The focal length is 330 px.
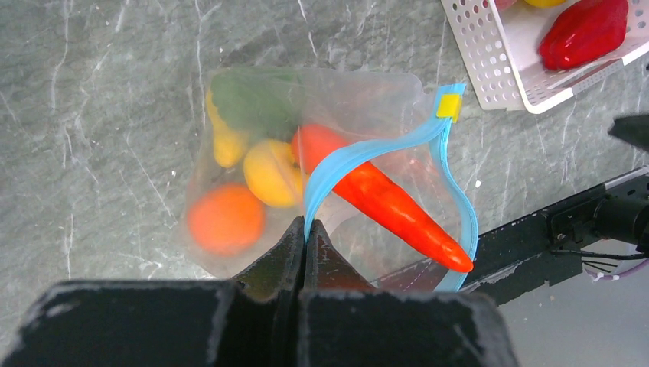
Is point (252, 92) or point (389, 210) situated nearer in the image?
point (389, 210)

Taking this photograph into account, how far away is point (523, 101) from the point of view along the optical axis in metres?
0.360

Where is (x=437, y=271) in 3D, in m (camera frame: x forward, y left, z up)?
(0.459, -0.159, -0.119)

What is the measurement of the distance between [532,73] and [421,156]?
0.198 metres

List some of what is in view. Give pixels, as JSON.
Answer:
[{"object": "zipper", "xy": [359, 155]}]

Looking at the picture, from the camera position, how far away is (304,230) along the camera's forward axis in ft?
0.405

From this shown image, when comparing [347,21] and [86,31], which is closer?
[86,31]

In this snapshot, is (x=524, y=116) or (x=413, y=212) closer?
(x=413, y=212)

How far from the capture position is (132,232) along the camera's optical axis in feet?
1.179

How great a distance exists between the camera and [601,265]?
52.3 centimetres

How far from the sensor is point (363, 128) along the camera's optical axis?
1.282ft

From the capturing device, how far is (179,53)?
349 mm

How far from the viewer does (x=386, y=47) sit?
0.401 metres

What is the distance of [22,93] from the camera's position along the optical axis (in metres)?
0.320

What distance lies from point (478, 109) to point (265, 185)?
31.1 centimetres

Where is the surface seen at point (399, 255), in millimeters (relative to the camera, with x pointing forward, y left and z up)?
(441, -101, -94)

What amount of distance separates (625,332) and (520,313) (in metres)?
0.231

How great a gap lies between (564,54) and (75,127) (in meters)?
0.571
